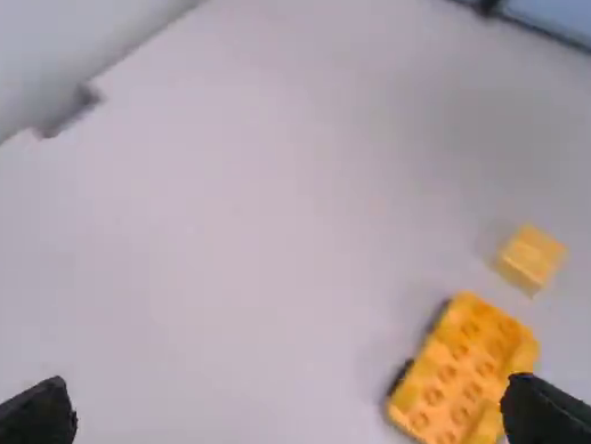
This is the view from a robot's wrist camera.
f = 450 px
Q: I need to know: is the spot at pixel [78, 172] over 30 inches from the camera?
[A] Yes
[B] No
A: B
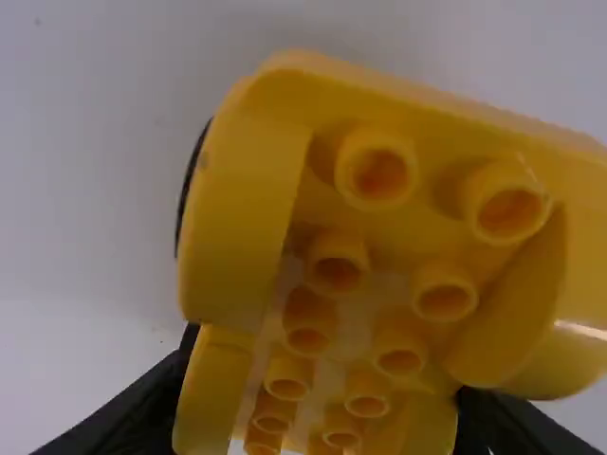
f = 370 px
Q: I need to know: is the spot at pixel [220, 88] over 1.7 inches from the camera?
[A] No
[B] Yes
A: B
